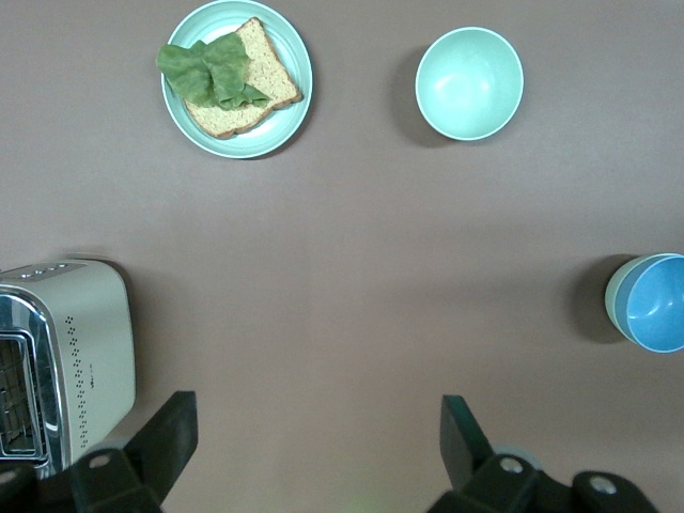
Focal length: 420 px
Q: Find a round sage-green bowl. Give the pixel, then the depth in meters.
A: (x=612, y=306), 0.565 m
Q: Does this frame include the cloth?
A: Nope.
